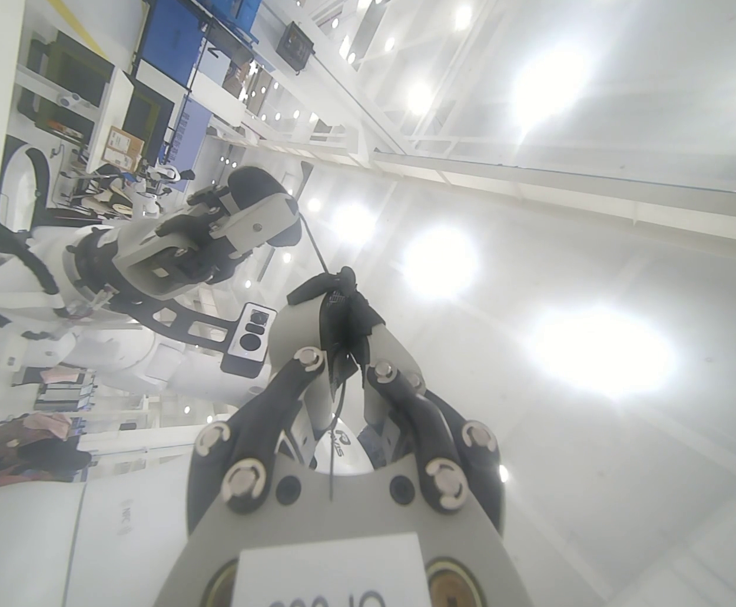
Guess how far the spot at <503, 13> is from the lens. [cm] Roughly is fine. Write numbers in words. Three hundred twenty-three centimetres
Guess how far the spot at <590, 506> is from the lens. [cm] Roughly is fine. Write numbers in words. Two hundred sixteen centimetres
Guess how far the spot at <305, 132> is from the lens. [cm] Roughly is fine. Write numbers in words. Five hundred eighty-three centimetres
Guess how far the spot at <616, 215> is from the lens. [cm] Roughly is fine. Write numbers in words. Two hundred thirty-eight centimetres
